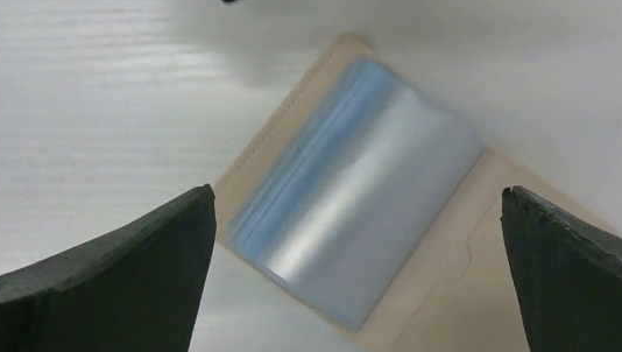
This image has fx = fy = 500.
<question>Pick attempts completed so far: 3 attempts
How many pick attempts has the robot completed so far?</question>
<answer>The robot has completed 3 attempts so far.</answer>
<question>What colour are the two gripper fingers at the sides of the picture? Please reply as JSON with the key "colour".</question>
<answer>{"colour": "black"}</answer>
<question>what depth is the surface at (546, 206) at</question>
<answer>11.9 centimetres.</answer>
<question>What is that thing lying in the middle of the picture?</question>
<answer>It is a shiny, blue and silver card-like rectangle lying on a beige, flat holder.</answer>
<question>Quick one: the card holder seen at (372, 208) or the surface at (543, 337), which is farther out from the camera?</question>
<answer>The card holder seen at (372, 208).</answer>
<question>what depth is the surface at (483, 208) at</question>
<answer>22.2 centimetres.</answer>
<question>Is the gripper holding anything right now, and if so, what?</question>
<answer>Nothing, it's empty</answer>
